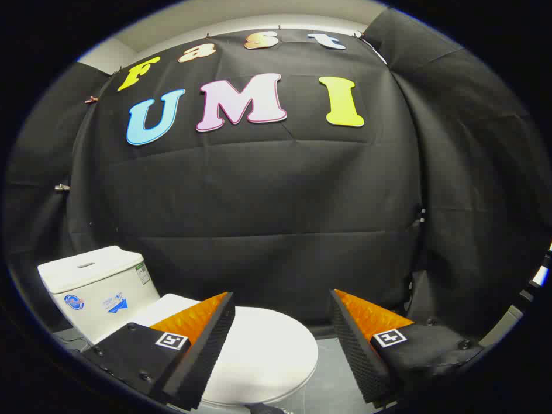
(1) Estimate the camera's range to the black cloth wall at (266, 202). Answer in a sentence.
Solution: Measured from the camera, the black cloth wall at (266, 202) is 66.7 centimetres away.
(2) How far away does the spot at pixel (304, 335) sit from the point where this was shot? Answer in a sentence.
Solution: The camera's distance to the spot at pixel (304, 335) comes out to 33.7 centimetres.
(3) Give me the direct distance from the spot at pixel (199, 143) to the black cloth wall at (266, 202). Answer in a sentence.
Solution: The spot at pixel (199, 143) and the black cloth wall at (266, 202) are 36.3 centimetres apart.
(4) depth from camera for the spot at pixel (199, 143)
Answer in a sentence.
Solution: From the lens, the spot at pixel (199, 143) is about 63.2 centimetres away.
